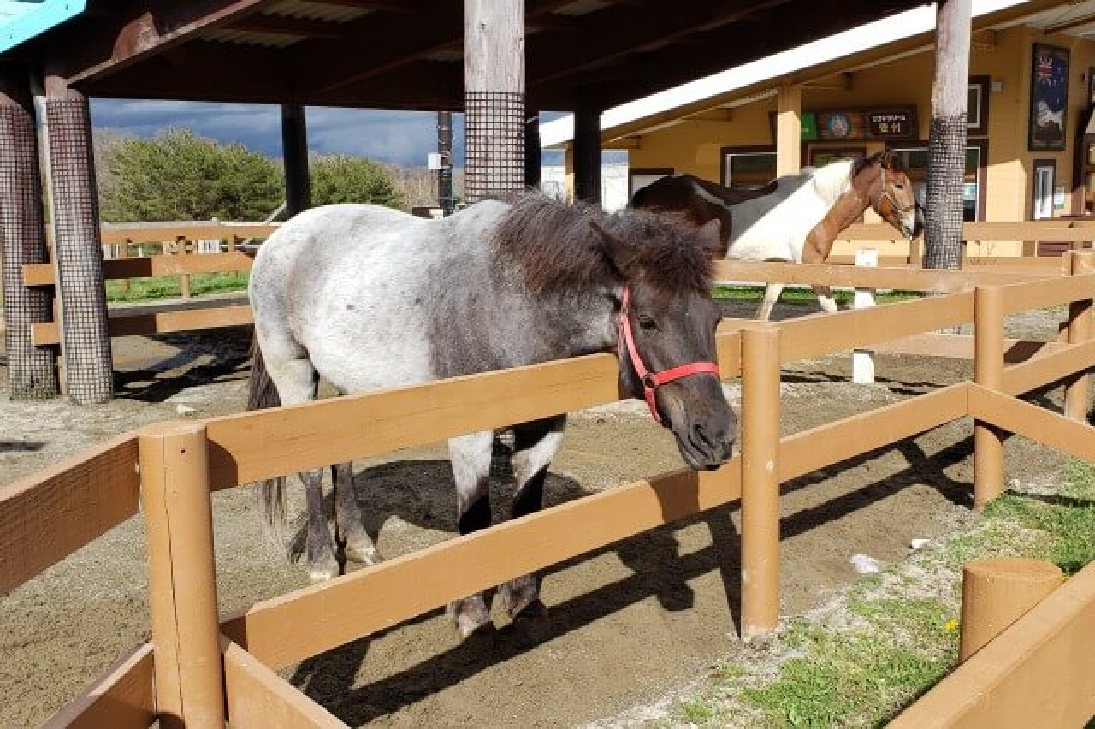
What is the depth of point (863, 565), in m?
4.410
